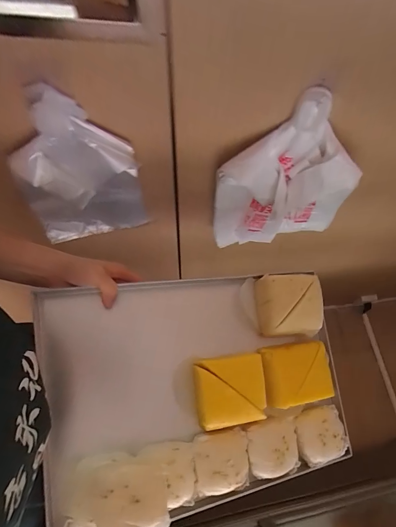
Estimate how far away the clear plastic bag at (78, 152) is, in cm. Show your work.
Opposite edges: (43, 81), (76, 239)
Physical span ≈ 24.9 cm
Span in pixels = √((76 - 43)² + (239 - 81)²) = 161 px
Focal length ≈ 300 px
Depth = focal length × physical span / span in pixels = 300 × 24.9 / 161 = 46.4 cm
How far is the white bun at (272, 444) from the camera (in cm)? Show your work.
Opposite edges: (272, 418), (272, 479)
Physical span ≈ 9.6 cm
Span in pixels = 479 - 418 = 61 px
Depth = focal length × physical span / span in pixels = 300 × 9.6 / 61 = 47.2 cm
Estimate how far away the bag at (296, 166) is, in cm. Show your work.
Opposite edges: (217, 246), (337, 138)
Physical span ≈ 29.6 cm
Span in pixels = √((337 - 217)² + (246 - 138)²) = 161 px
Depth = focal length × physical span / span in pixels = 300 × 29.6 / 161 = 55.2 cm
